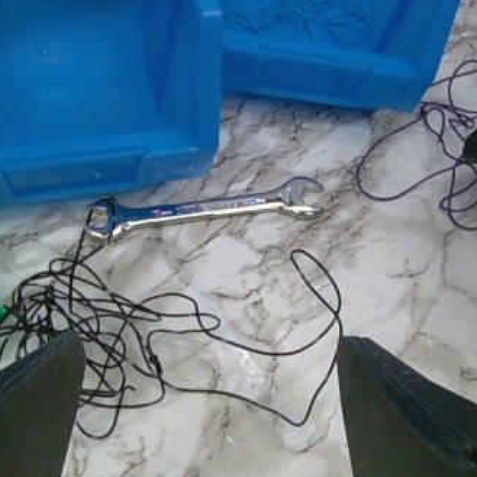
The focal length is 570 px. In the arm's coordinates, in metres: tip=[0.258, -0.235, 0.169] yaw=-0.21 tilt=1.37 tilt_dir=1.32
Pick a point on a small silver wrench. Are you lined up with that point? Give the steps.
Small silver wrench: pixel (116, 219)
Where the gripper would land, going straight down: (167, 459)
Error right in the picture ≈ -0.036 m
Error up in the picture ≈ 0.132 m
Picture right, in the arm's axes = (cos(yaw), sin(yaw)) = (cos(-0.21), sin(-0.21)) = (0.978, -0.208)
Picture up, in the arm's axes = (-sin(yaw), cos(yaw)) = (0.208, 0.978)
Move = error right × picture right + error up × picture up = -0.036 × (0.978, -0.208) + 0.132 × (0.208, 0.978) = (-0.008, 0.137) m
Goal = tip + move = (0.258, -0.235) + (-0.008, 0.137) = (0.250, -0.098) m
Length of the move = √((-0.008)² + 0.137²) = 0.137 m
Lined up (within 0.02 m)? 0.137 ≥ 0.02, so no
